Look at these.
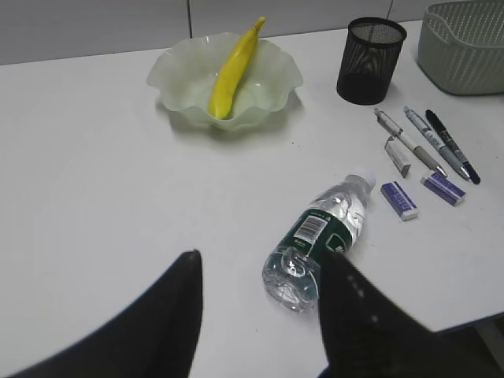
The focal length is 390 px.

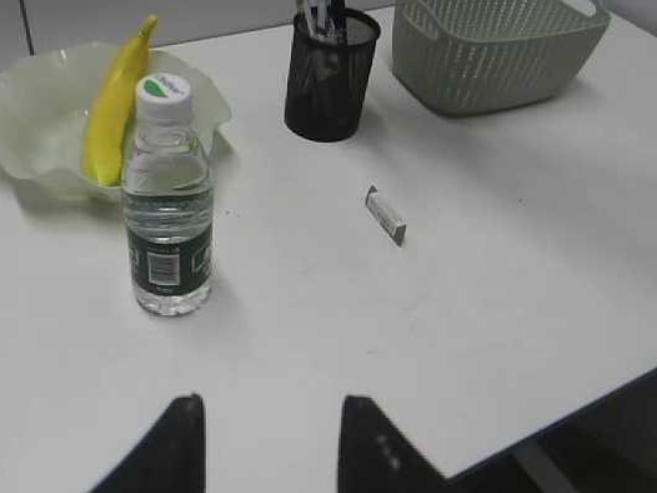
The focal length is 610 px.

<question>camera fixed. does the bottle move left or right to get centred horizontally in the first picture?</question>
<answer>Left.</answer>
